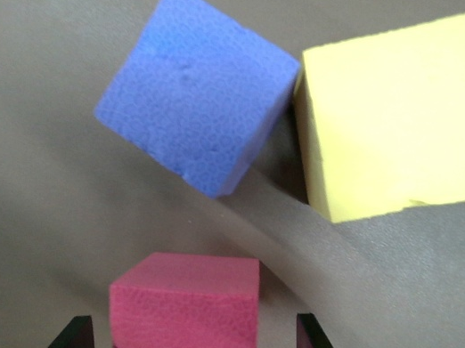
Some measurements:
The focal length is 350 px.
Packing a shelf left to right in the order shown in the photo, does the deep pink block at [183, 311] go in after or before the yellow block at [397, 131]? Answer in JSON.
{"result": "before"}
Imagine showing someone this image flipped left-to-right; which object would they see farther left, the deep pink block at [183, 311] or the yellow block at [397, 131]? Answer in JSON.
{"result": "the yellow block"}
